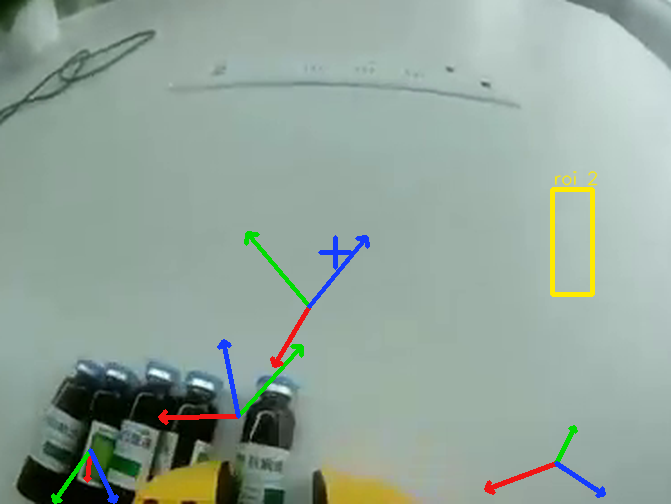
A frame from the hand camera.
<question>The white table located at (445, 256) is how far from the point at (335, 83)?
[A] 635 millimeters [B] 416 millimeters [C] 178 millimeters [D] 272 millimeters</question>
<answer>C</answer>
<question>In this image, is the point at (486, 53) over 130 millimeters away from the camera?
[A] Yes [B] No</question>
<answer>A</answer>
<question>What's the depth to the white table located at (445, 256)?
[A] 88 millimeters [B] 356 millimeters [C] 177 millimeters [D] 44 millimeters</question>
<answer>C</answer>
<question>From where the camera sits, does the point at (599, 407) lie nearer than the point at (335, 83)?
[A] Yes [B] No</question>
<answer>A</answer>
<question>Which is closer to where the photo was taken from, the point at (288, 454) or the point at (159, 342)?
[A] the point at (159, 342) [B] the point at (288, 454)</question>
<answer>B</answer>
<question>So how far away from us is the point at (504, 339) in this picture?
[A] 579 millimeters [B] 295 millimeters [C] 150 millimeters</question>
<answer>C</answer>
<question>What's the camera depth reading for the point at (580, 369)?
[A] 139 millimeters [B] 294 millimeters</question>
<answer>A</answer>
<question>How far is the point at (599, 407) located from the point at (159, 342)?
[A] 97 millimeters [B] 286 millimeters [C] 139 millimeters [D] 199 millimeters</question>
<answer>D</answer>
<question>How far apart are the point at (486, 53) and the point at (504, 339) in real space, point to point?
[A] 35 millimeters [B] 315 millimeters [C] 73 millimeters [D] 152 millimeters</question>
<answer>B</answer>
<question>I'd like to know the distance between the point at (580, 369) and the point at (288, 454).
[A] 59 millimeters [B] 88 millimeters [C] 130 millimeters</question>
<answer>C</answer>
